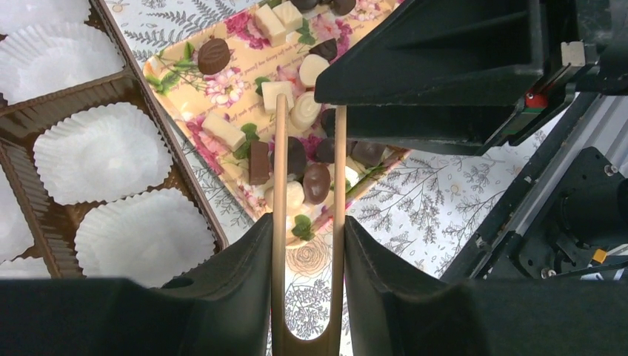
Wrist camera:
Hey, how wide's the chocolate at (215, 55)?
2.9cm
Tell me the distance between the camera and the chocolate at (215, 55).
29.2cm
Estimate the distance from the camera to the flower-patterned tray.
29.1cm
What's the spatial distance between the brown divided box at (29, 116) and the chocolate at (215, 55)?
14.8cm
Which of the brown divided box and the white paper cup at (103, 159) is the camera farther from?
the white paper cup
